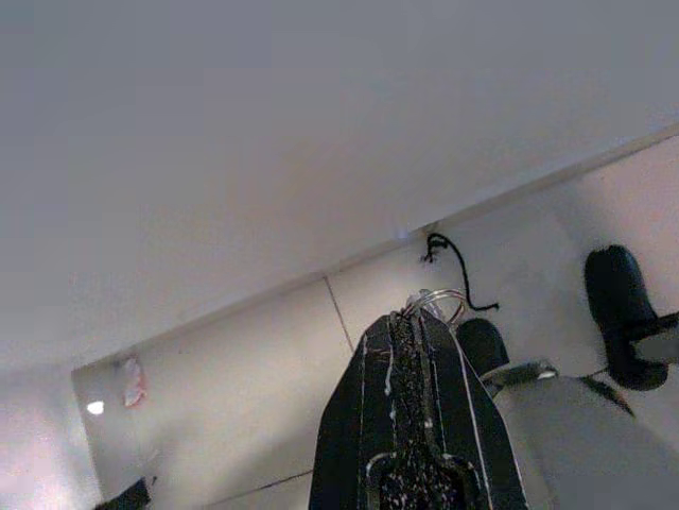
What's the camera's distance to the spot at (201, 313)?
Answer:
I'd say 23.5 inches.
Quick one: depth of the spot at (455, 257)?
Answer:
Roughly 24.2 inches from the viewpoint.
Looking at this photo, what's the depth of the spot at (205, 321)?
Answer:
26.1 inches, roughly.
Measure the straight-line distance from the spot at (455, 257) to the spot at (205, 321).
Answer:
I'd say 15.3 inches.
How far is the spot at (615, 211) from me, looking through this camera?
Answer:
Close to 23.3 inches.
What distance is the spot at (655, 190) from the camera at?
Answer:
It's about 23.0 inches away.
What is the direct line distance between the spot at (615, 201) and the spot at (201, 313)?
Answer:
It's about 23.5 inches.
